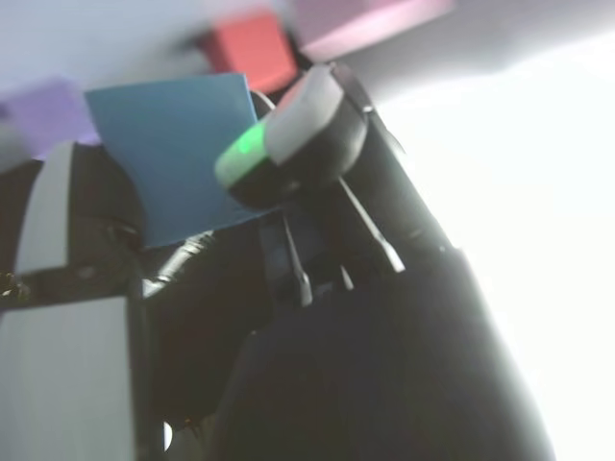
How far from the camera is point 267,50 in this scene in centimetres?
28.6
